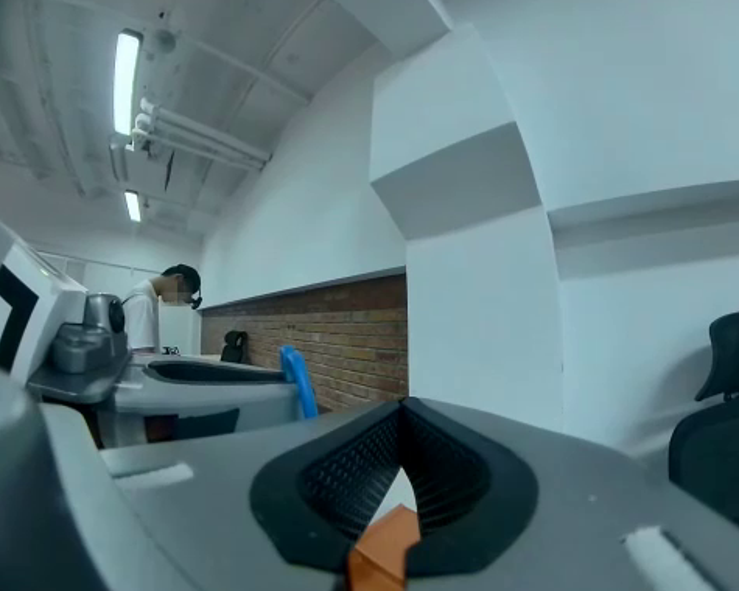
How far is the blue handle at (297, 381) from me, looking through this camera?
The camera is 0.13 m from the blue handle at (297, 381).
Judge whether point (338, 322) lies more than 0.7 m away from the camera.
Yes.
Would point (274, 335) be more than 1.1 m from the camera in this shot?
Yes.
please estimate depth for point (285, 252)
Around 1.43 m.
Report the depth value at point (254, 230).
It's about 1.96 m away.
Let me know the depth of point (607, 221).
Depth: 0.42 m.
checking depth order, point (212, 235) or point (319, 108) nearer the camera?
It's point (319, 108).
